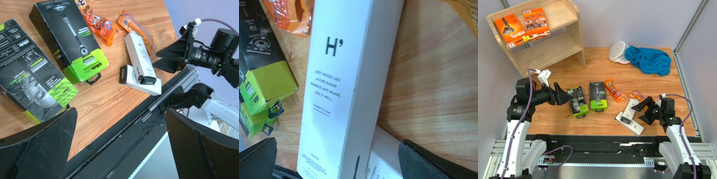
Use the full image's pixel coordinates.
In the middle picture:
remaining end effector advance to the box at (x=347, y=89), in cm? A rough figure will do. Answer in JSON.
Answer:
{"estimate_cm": 3}
